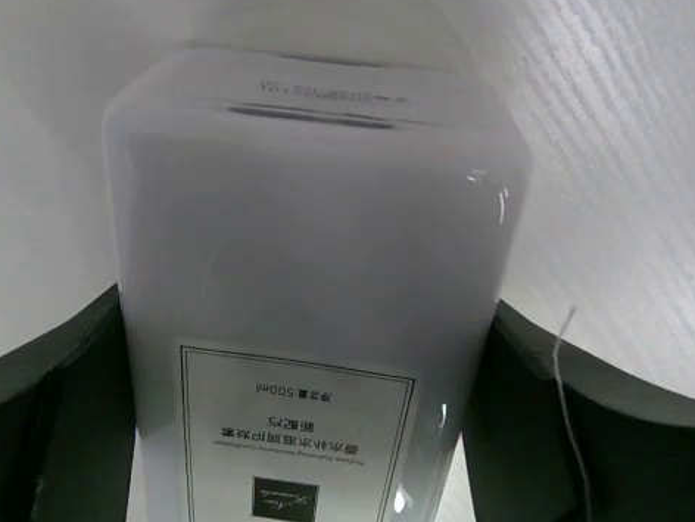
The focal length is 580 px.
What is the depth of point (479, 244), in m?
0.094
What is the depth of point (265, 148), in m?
0.089
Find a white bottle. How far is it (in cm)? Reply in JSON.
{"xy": [318, 214], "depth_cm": 9.3}
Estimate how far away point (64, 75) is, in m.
0.140
